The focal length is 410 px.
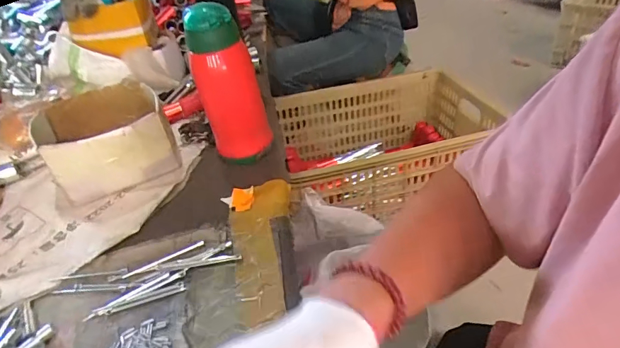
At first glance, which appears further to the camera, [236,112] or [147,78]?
[147,78]

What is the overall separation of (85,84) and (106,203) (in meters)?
0.275

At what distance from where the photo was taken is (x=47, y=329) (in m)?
0.390

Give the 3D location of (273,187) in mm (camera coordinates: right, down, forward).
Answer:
(-47, 18, 529)

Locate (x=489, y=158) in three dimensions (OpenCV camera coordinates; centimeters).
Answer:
(14.6, -1.3, 33.3)

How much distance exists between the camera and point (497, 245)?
0.374 meters

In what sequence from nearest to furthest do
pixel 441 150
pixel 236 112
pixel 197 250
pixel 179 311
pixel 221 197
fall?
pixel 179 311
pixel 197 250
pixel 221 197
pixel 236 112
pixel 441 150

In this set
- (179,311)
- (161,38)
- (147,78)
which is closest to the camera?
(179,311)

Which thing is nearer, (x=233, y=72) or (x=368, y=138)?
(x=233, y=72)

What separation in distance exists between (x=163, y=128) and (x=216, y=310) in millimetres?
282

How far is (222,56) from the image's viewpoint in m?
0.508

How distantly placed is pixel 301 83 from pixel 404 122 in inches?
16.39

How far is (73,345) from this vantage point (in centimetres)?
37.6

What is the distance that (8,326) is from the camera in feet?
1.292

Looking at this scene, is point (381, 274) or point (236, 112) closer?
point (381, 274)

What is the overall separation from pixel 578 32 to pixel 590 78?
2.323m

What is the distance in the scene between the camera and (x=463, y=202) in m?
0.371

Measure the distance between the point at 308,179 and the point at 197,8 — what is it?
544 millimetres

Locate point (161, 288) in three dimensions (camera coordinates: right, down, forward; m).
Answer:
(-0.147, 0.114, 0.407)

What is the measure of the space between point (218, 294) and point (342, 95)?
1.076 m

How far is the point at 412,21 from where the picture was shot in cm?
171.9

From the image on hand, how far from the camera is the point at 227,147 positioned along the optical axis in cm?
62.3

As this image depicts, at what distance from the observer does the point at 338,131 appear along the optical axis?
4.946 ft
